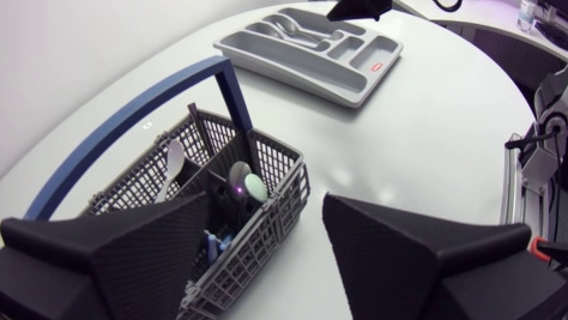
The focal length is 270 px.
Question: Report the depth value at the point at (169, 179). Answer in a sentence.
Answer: Relative to the camera, the point at (169, 179) sits at a depth of 0.274 meters.

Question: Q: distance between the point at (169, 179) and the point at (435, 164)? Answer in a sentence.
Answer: The straight-line distance between the point at (169, 179) and the point at (435, 164) is 0.371 meters.

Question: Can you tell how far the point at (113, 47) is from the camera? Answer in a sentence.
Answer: Along the camera's viewing axis, the point at (113, 47) is 0.571 meters out.

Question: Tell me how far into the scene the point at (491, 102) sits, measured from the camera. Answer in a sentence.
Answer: The depth of the point at (491, 102) is 0.457 meters.

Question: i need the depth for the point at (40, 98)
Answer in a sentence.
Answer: The range from the camera to the point at (40, 98) is 0.449 meters.

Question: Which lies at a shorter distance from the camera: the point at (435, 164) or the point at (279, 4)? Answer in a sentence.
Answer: The point at (435, 164) and the point at (279, 4) differ in depth, and the closer of them is the point at (435, 164).

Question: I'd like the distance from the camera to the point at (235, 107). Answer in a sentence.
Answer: Along the camera's viewing axis, the point at (235, 107) is 0.247 meters out.

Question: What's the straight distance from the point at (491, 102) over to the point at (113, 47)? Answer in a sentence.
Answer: The point at (113, 47) lies at a distance from the point at (491, 102) of about 0.934 meters.

